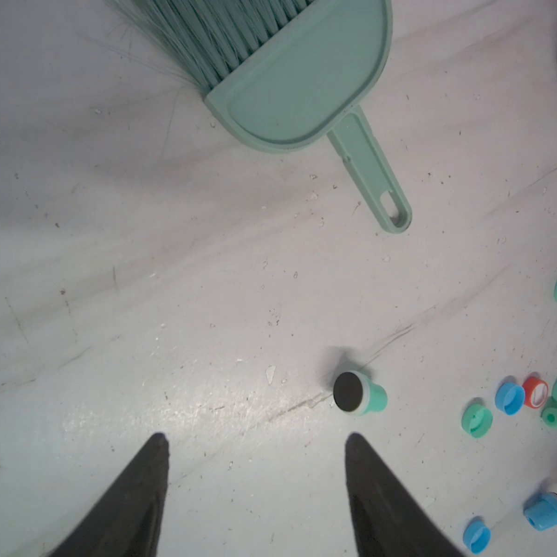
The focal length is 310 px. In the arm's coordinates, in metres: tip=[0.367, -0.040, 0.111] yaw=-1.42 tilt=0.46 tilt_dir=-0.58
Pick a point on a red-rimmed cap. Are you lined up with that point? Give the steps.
Red-rimmed cap: pixel (535, 387)
Spot straight below the gripper: (211, 344)
Error right in the picture ≈ 0.293 m
Error up in the picture ≈ -0.072 m
Picture right, in the arm's axes = (cos(yaw), sin(yaw)) = (cos(-1.42), sin(-1.42)) = (0.150, -0.989)
Picture up, in the arm's axes = (-sin(yaw), cos(yaw)) = (0.989, 0.150)
Move = error right * picture right + error up * picture up = 0.293 * (0.150, -0.989) + (-0.072) * (0.989, 0.150) = (-0.027, -0.301) m
Target = tip + move = (0.367, -0.040) + (-0.027, -0.301) = (0.340, -0.341) m
Distance to move = sqrt((-0.027)^2 + (-0.301)^2) = 0.302 m
Lined up (within 0.02 m)? 0.302 >= 0.02, so no
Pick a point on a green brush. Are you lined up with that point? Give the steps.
Green brush: pixel (285, 62)
Spot straight below the gripper: (211, 344)
Error right in the picture ≈ 0.041 m
Error up in the picture ≈ 0.144 m
Picture right, in the arm's axes = (cos(yaw), sin(yaw)) = (cos(-1.42), sin(-1.42)) = (0.150, -0.989)
Picture up, in the arm's axes = (-sin(yaw), cos(yaw)) = (0.989, 0.150)
Move = error right * picture right + error up * picture up = 0.041 * (0.150, -0.989) + 0.144 * (0.989, 0.150) = (0.149, -0.019) m
Target = tip + move = (0.367, -0.040) + (0.149, -0.019) = (0.516, -0.059) m
Distance to move = sqrt(0.149^2 + (-0.019)^2) = 0.150 m
Lined up (within 0.02 m)? 0.150 >= 0.02, so no
